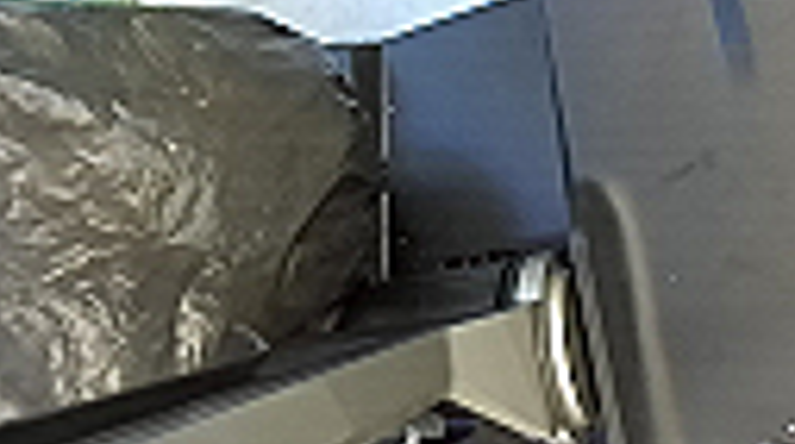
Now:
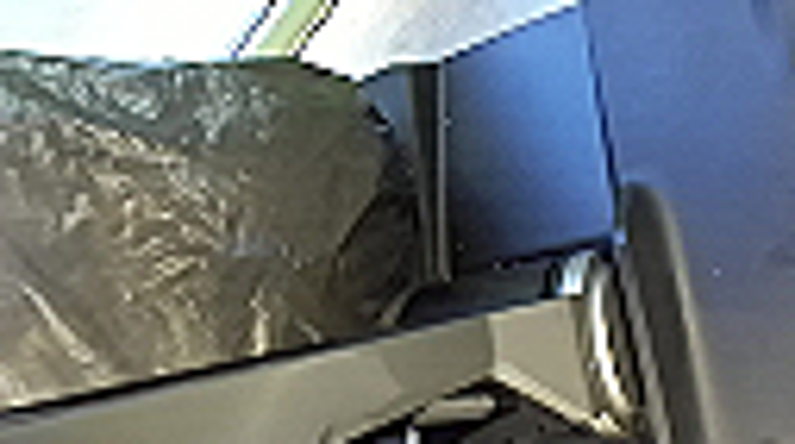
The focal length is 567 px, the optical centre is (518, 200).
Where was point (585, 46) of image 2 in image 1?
[541, 35]
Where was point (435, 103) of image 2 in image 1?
[378, 87]
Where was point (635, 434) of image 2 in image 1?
out of view
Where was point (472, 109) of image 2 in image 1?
[420, 96]
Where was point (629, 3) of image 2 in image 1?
out of view
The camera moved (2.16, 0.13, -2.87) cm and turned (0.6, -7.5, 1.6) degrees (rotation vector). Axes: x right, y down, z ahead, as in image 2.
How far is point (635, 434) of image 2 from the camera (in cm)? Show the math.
In image 1: out of view, so can't triangulate
Depth by eye ≈ 39.6 cm
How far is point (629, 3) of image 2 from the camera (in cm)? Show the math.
In image 1: out of view, so can't triangulate
Depth by eye ≈ 46.3 cm
